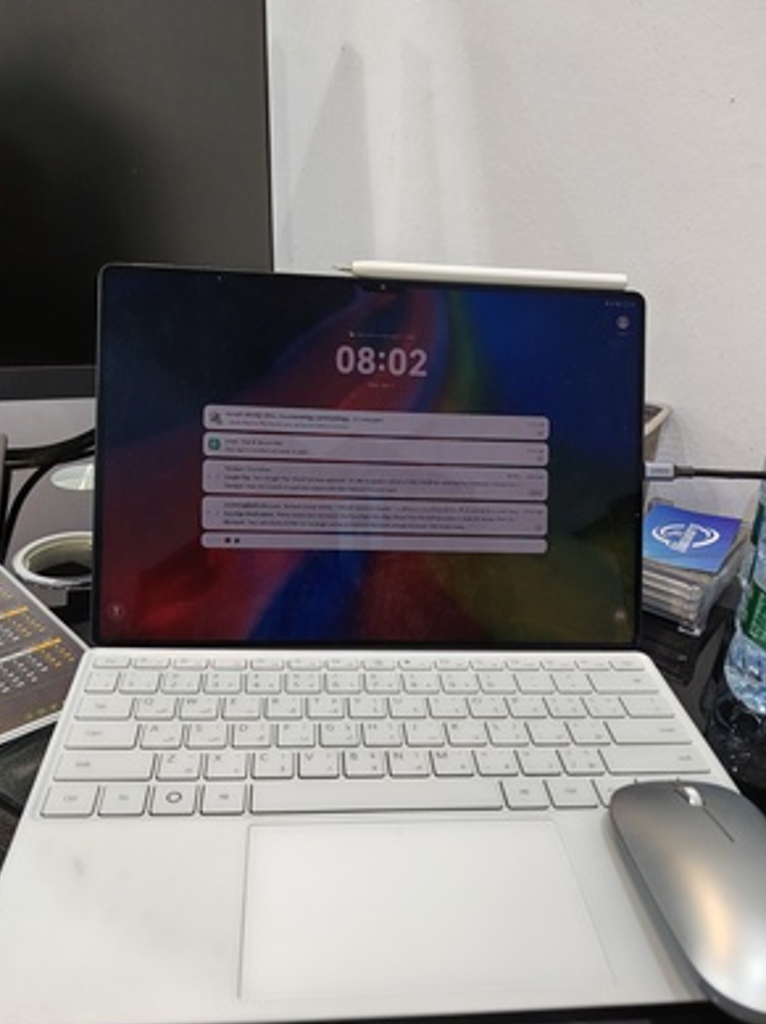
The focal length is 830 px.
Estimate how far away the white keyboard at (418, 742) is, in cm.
37.8
